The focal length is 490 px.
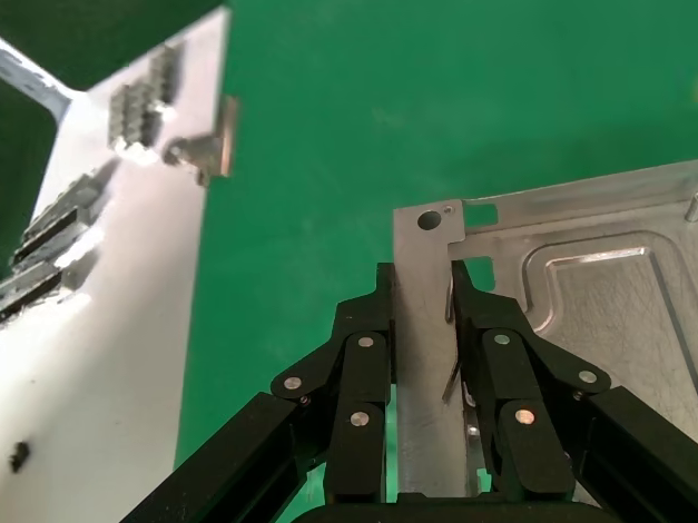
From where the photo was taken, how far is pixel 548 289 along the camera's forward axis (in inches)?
6.92

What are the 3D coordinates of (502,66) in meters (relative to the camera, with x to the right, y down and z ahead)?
(0.089, -0.113, 0.275)

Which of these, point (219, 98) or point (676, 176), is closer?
point (676, 176)

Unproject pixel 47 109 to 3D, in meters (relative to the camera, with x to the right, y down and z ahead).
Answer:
(-0.498, -0.252, 0.844)

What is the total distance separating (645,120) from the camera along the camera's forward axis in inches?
8.71

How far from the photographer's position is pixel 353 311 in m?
0.138

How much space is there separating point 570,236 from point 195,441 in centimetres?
22.7

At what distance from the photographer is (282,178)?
329 millimetres

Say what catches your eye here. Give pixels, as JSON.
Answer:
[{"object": "bracket", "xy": [628, 318]}]

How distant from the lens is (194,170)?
22.99 inches

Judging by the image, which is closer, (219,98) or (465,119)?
(465,119)

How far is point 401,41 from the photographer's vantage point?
1.072 ft

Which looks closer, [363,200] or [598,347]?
[598,347]

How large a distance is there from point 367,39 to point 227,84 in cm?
12.8

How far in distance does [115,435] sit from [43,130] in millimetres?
584

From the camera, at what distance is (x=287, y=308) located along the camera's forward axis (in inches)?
11.14

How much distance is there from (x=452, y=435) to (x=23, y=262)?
2.319 ft

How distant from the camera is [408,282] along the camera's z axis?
16.1 centimetres
